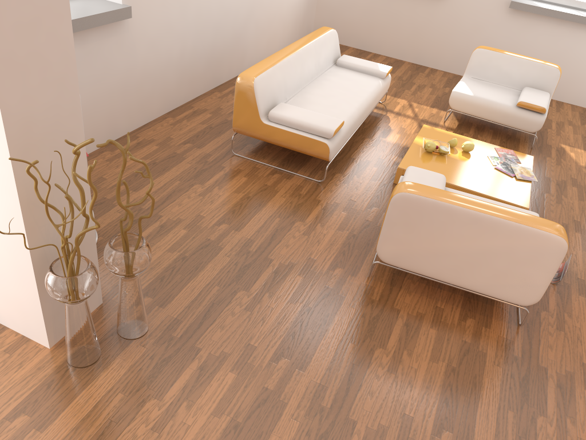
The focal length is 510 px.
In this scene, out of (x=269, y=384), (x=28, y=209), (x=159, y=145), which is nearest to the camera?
(x=28, y=209)

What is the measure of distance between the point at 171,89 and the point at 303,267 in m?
2.35

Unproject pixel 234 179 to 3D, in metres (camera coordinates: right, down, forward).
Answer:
(-0.43, -0.31, 3.79)

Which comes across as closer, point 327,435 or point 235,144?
point 327,435

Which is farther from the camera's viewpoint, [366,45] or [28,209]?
[366,45]

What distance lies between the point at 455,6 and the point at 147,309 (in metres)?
5.60

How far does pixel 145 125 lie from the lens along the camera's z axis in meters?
4.30

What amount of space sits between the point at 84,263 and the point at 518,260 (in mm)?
2104

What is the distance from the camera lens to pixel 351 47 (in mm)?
7077

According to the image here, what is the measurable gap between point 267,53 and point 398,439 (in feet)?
16.2

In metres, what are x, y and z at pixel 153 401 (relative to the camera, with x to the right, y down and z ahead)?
(-0.60, 0.78, 2.19)

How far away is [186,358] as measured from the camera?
2396 mm

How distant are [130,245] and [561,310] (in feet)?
8.21

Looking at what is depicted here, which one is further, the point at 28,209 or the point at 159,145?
the point at 159,145

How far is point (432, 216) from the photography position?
2.66m

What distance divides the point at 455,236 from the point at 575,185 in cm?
245

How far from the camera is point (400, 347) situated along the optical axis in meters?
2.63

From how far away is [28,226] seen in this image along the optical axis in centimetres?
196

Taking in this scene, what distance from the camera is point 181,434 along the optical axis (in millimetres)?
2081

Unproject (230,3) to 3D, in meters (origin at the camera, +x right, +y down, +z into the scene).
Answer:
(-0.61, -2.10, 4.93)

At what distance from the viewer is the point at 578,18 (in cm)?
581

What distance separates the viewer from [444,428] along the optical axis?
2.27 m

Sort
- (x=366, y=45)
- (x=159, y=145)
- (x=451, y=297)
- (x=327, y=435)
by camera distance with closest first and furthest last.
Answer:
1. (x=327, y=435)
2. (x=451, y=297)
3. (x=159, y=145)
4. (x=366, y=45)
